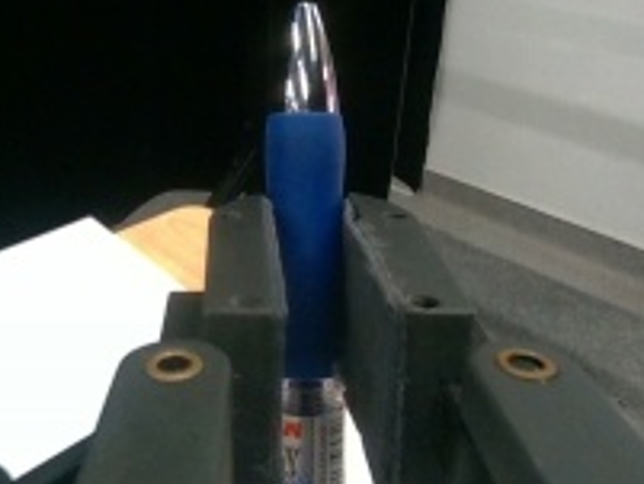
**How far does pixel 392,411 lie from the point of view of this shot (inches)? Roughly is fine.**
I'd say 3 inches.

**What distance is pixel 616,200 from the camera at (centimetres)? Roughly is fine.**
Depth: 158 centimetres.

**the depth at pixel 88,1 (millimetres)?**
911 millimetres, roughly.

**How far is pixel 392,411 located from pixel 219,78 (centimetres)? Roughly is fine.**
I get 118 centimetres.

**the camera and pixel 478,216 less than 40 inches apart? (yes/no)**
No.

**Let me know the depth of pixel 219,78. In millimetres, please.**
Its depth is about 1203 millimetres.

